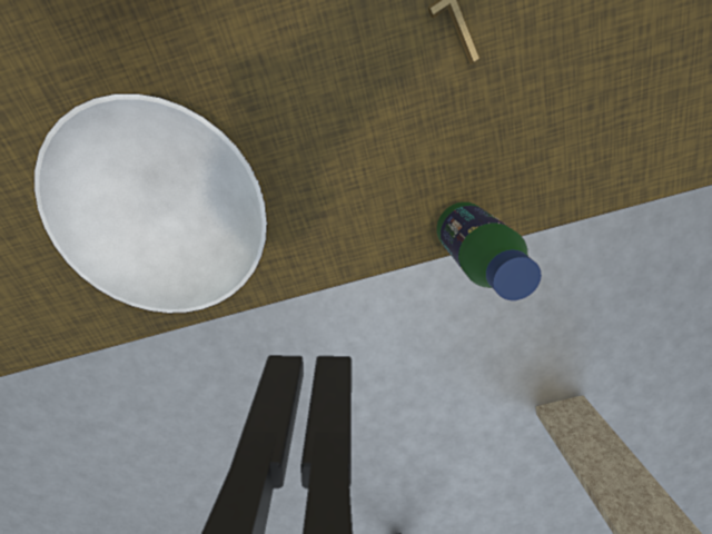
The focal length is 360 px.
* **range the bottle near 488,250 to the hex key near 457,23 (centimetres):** 17
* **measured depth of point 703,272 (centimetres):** 141
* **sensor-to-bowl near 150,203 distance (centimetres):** 31
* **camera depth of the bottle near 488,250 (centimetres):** 24
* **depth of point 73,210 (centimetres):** 29
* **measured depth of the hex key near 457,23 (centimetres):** 27
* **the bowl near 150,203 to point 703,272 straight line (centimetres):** 189
